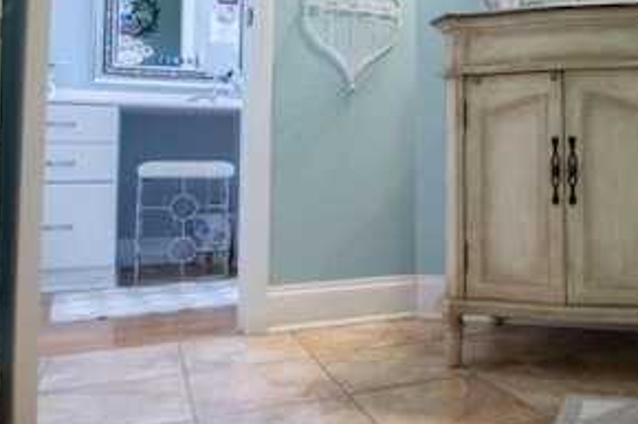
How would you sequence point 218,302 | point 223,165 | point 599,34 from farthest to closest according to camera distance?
point 223,165
point 218,302
point 599,34

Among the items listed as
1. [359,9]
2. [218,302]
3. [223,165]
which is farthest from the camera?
[223,165]

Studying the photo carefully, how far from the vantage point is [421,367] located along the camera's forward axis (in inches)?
65.8

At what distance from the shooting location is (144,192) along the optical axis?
3.66 m

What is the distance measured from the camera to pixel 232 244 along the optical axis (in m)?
3.68

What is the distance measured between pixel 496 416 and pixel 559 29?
889 millimetres

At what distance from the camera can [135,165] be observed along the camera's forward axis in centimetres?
369

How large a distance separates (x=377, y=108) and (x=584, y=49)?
2.73 ft

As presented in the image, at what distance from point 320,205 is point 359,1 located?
2.24 feet

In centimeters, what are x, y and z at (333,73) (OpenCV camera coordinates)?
(5, -46, 211)

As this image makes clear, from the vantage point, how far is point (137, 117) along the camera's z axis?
3.65m

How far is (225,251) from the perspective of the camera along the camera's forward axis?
3.61 m

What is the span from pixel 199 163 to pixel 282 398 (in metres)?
2.04

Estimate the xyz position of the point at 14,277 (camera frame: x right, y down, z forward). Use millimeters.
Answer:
(-503, 101, 1276)

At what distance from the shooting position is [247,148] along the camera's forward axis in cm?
209

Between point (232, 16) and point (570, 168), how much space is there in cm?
263

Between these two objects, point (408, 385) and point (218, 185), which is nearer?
point (408, 385)

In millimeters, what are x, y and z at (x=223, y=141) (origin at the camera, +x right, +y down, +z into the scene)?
(-499, -404, 3745)

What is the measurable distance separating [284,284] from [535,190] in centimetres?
91

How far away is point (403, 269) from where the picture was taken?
2.19 m

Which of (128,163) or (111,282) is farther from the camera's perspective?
(128,163)

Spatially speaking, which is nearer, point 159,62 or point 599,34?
point 599,34

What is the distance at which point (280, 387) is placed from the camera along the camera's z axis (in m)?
1.59
